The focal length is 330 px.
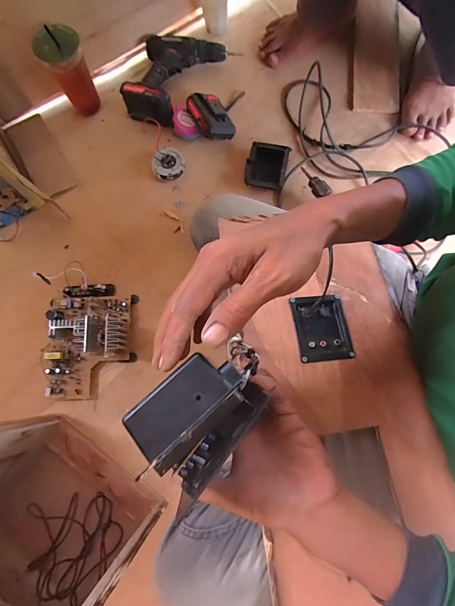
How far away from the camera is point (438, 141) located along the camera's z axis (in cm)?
71.2

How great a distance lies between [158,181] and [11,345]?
17.85 inches

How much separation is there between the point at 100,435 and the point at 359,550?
48.2 cm

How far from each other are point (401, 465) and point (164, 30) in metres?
0.97

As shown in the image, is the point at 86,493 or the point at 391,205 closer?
the point at 391,205

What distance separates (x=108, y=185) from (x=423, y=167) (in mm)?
609

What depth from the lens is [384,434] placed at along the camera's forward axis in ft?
1.36

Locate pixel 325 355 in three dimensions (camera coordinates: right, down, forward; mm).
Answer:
(135, 72, 453)

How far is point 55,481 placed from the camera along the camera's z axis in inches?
23.44

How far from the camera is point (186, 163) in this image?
28.03 inches

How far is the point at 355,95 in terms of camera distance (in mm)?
731

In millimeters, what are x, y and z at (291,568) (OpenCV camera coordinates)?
(71, 292, 364)

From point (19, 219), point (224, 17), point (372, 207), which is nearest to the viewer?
point (372, 207)

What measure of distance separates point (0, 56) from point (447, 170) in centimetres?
78.8

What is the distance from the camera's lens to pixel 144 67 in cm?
77.4

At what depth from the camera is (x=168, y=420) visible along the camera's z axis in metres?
0.24

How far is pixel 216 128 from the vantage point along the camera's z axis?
27.20 inches

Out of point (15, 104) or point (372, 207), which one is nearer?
point (372, 207)

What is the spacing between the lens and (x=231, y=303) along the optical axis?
23.6 cm

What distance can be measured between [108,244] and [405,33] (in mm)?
829

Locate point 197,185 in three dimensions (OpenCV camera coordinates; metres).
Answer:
(-0.064, -0.254, 0.712)

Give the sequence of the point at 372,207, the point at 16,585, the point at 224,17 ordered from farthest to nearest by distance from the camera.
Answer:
the point at 224,17 > the point at 16,585 > the point at 372,207

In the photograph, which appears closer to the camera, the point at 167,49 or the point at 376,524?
the point at 376,524
